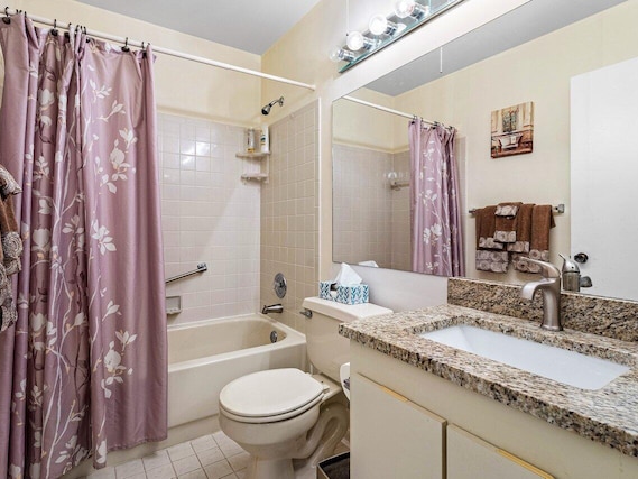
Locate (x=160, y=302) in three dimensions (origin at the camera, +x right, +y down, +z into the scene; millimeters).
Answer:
(-780, 309, 1571)

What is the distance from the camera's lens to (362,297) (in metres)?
1.57

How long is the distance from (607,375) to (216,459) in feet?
5.35

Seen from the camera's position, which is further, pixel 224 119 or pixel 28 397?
pixel 224 119

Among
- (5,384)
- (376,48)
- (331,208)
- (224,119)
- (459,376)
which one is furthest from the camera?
(224,119)

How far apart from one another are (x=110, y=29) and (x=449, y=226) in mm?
2354

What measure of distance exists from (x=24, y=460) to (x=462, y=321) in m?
1.80

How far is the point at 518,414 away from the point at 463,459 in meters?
0.15

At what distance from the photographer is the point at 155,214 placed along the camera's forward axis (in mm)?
1557

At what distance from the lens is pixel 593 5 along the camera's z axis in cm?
95

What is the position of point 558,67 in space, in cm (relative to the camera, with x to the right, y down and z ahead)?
(71, -51, 100)

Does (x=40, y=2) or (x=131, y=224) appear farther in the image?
(x=40, y=2)

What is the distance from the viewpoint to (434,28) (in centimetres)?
134

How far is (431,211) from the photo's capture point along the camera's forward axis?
138cm

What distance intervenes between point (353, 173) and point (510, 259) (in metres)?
0.91

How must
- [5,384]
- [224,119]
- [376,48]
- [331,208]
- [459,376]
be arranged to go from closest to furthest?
[459,376] < [5,384] < [376,48] < [331,208] < [224,119]

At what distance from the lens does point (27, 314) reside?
1275 mm

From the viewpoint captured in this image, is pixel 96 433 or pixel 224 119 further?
pixel 224 119

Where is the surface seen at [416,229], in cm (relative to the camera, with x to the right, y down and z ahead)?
(42, -4, 143)

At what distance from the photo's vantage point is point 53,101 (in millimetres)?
1385

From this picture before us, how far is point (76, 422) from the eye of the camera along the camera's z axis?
4.55ft

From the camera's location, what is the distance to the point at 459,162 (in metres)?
1.27

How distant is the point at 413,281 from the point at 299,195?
1006 mm
